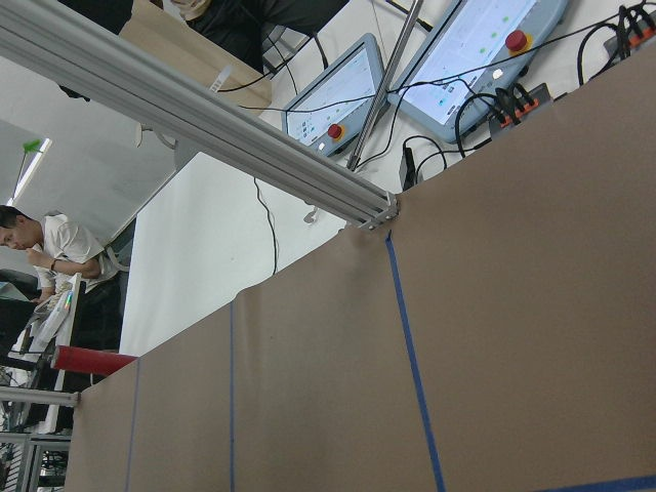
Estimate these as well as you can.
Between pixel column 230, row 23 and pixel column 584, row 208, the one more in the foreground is pixel column 584, row 208.
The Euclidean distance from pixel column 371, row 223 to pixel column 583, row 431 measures 36 cm.
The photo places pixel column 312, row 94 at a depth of 109 cm.
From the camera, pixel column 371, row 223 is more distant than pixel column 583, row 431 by 24 cm.
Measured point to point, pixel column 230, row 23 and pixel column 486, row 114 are 100 cm apart.
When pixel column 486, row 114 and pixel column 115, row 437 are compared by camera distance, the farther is pixel column 115, row 437.
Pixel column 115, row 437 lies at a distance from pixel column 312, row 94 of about 87 cm.
